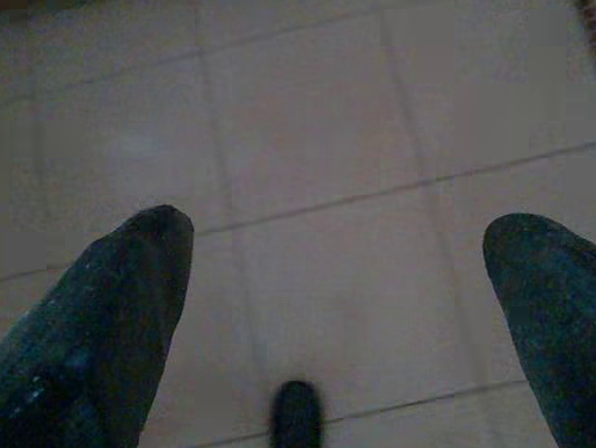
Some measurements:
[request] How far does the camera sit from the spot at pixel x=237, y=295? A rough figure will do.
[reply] 678 mm
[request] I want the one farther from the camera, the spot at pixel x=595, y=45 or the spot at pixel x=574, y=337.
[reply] The spot at pixel x=595, y=45
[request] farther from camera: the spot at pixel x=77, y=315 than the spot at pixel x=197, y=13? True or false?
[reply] False
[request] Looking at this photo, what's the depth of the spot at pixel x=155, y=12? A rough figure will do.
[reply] 798 mm
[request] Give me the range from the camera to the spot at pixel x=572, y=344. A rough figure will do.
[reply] 68 mm
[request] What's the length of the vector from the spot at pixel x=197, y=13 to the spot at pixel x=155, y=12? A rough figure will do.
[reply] 76 mm
